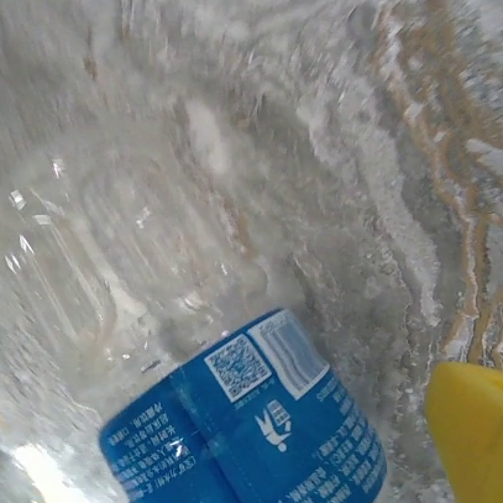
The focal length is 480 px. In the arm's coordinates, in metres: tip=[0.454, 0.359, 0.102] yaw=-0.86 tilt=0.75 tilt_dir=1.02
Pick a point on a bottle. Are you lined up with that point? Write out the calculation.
Bottle: pixel (213, 394)
Where the gripper would land, going straight down: (227, 378)
Offset right in the image ≈ -0.004 m
Offset up in the image ≈ -0.003 m
Image right, in the arm's axes = (cos(yaw), sin(yaw)) = (cos(-0.86), sin(-0.86)) = (0.652, -0.758)
Image up, in the arm's axes = (-sin(yaw), cos(yaw)) = (0.758, 0.652)
Move = offset right × image right + offset up × image up = -0.004 × (0.652, -0.758) + (-0.003) × (0.758, 0.652) = (-0.005, 0.001) m
Goal = tip + move = (0.454, 0.359) + (-0.005, 0.001) = (0.449, 0.360) m
Distance to move = √((-0.005)² + 0.001²) = 0.005 m
Lined up (within 0.02 m)? 0.005 < 0.02, so yes
